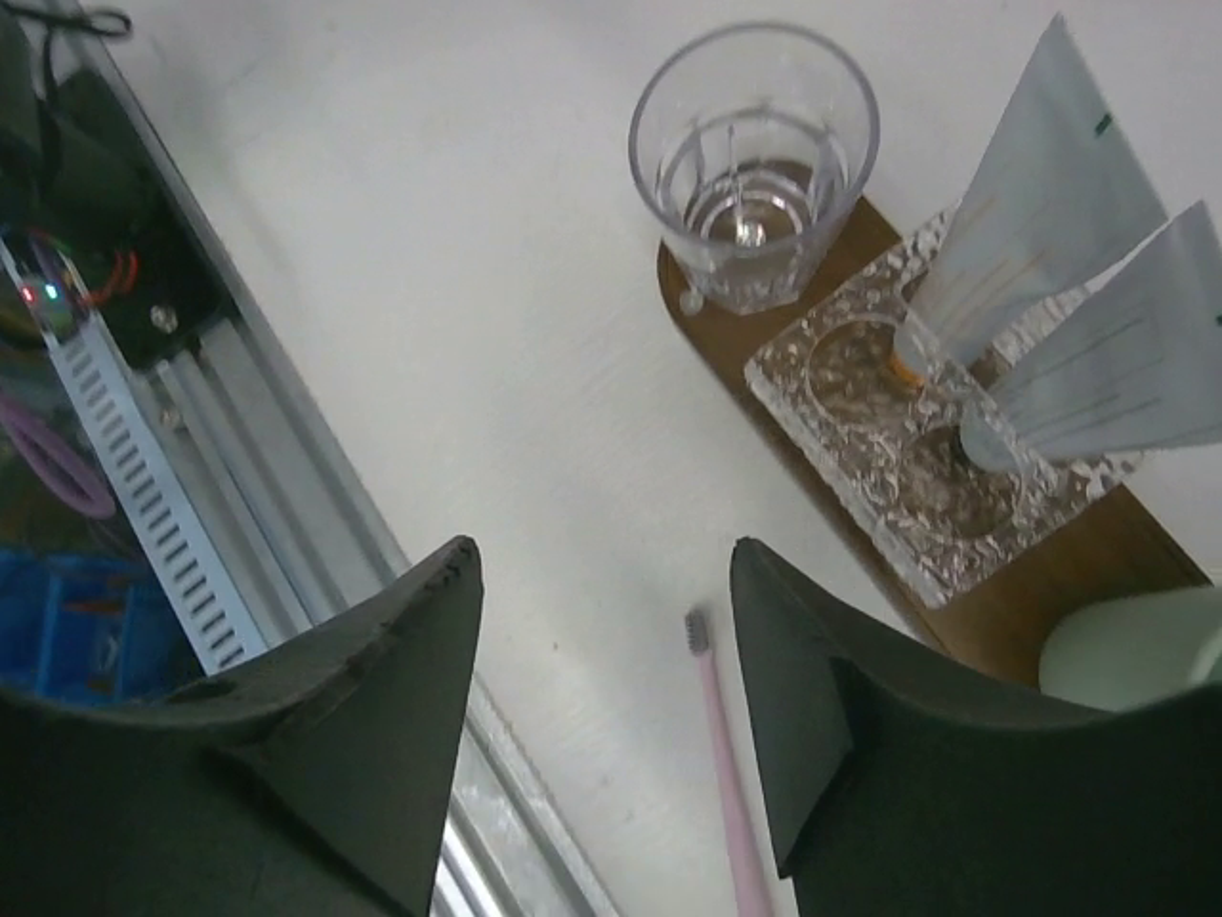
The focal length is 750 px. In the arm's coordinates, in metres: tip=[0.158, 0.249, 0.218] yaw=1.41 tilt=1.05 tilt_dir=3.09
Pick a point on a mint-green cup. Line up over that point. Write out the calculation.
Mint-green cup: pixel (1137, 652)
Where the gripper would land: (695, 570)
Offset right in the image ≈ 0.131 m
Offset up in the image ≈ -0.025 m
Image right, in the arm's axes = (cos(yaw), sin(yaw)) = (cos(1.41), sin(1.41)) = (0.160, 0.987)
Image up, in the arm's axes = (-sin(yaw), cos(yaw)) = (-0.987, 0.160)
Move = offset right × image right + offset up × image up = 0.131 × (0.160, 0.987) + (-0.025) × (-0.987, 0.160) = (0.046, 0.125) m
New position = tip + move = (0.158, 0.249) + (0.046, 0.125) = (0.204, 0.374) m
Length of the move = √(0.046² + 0.125²) = 0.133 m
Lined up before moving (within 0.02 m)? 0.133 ≥ 0.02, so no
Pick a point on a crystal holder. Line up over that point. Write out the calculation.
Crystal holder: pixel (883, 451)
Where the gripper would land: (695, 570)
Offset right in the image ≈ 0.069 m
Offset up in the image ≈ 0.036 m
Image right, in the arm's axes = (cos(yaw), sin(yaw)) = (cos(1.41), sin(1.41)) = (0.160, 0.987)
Image up, in the arm's axes = (-sin(yaw), cos(yaw)) = (-0.987, 0.160)
Move = offset right × image right + offset up × image up = 0.069 × (0.160, 0.987) + 0.036 × (-0.987, 0.160) = (-0.024, 0.074) m
New position = tip + move = (0.158, 0.249) + (-0.024, 0.074) = (0.134, 0.323) m
Length of the move = √((-0.024)² + 0.074²) = 0.078 m
Lined up before moving (within 0.02 m)? 0.078 ≥ 0.02, so no
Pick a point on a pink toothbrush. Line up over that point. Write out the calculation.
Pink toothbrush: pixel (726, 784)
Where the gripper would land: (695, 570)
Offset right in the image ≈ 0.012 m
Offset up in the image ≈ -0.094 m
Image right, in the arm's axes = (cos(yaw), sin(yaw)) = (cos(1.41), sin(1.41)) = (0.160, 0.987)
Image up, in the arm's axes = (-sin(yaw), cos(yaw)) = (-0.987, 0.160)
Move = offset right × image right + offset up × image up = 0.012 × (0.160, 0.987) + (-0.094) × (-0.987, 0.160) = (0.095, -0.003) m
New position = tip + move = (0.158, 0.249) + (0.095, -0.003) = (0.253, 0.246) m
Length of the move = √(0.095² + (-0.003)²) = 0.095 m
Lined up before moving (within 0.02 m)? 0.095 ≥ 0.02, so no
